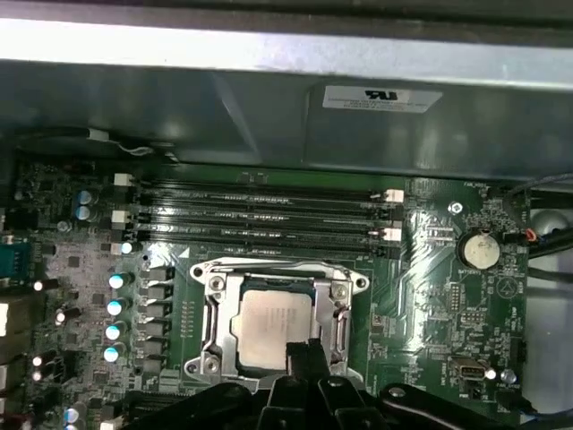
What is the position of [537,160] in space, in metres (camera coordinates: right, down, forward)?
(0.109, -0.025, 0.151)

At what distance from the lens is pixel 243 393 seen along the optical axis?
106 millimetres

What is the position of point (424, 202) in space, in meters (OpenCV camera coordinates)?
(0.081, -0.009, 0.205)

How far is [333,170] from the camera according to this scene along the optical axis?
196mm

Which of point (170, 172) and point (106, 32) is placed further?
point (170, 172)

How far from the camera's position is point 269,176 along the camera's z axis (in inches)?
8.09

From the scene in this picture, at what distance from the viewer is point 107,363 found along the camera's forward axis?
20.6cm

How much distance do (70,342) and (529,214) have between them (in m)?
0.277

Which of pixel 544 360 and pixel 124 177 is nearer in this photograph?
pixel 124 177

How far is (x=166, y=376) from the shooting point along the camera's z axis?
0.205m

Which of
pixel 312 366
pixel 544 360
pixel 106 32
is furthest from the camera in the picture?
pixel 544 360

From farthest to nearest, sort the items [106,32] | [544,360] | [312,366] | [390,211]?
[544,360] > [390,211] > [312,366] > [106,32]

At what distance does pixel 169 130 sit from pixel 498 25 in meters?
0.122

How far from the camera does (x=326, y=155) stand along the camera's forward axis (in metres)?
0.167

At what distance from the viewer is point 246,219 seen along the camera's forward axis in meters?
0.205

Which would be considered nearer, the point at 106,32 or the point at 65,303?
the point at 106,32

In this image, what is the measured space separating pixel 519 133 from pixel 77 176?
22.1 centimetres

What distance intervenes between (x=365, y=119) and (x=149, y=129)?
90 millimetres

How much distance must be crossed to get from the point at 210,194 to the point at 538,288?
8.18 inches

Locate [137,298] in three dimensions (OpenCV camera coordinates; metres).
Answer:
(-0.086, 0.047, 0.206)

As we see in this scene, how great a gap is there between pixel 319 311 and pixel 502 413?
0.400ft

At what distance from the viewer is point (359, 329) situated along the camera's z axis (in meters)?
0.204

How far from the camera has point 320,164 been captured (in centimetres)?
18.5
